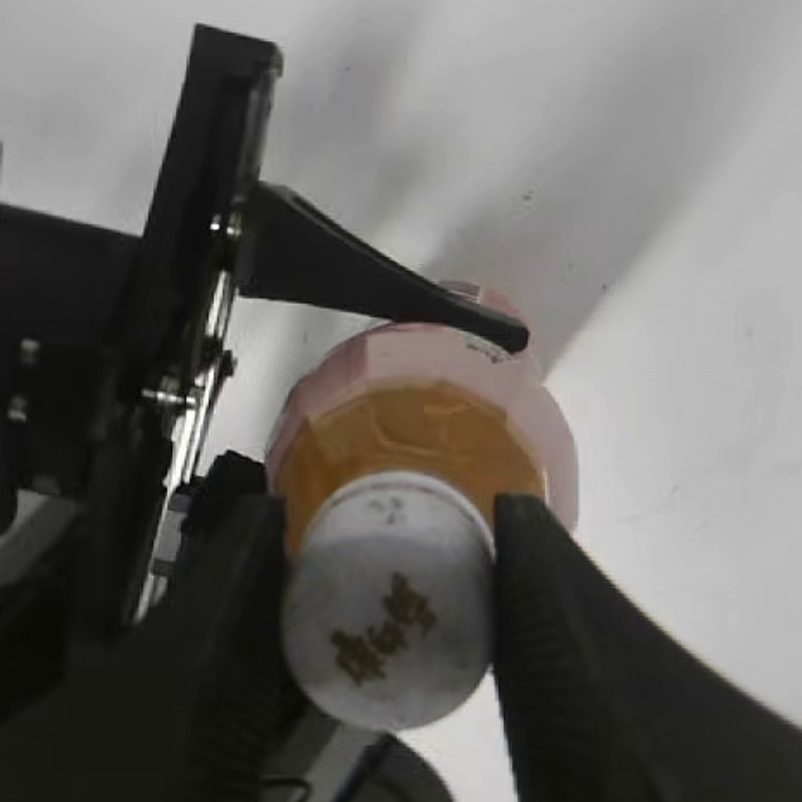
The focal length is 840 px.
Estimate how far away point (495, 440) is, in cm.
14.1
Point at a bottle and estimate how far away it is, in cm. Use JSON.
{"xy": [421, 421], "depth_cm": 14.1}
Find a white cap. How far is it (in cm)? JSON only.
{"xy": [387, 611], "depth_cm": 10.5}
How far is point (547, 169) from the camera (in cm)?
30.9
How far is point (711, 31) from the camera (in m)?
0.294
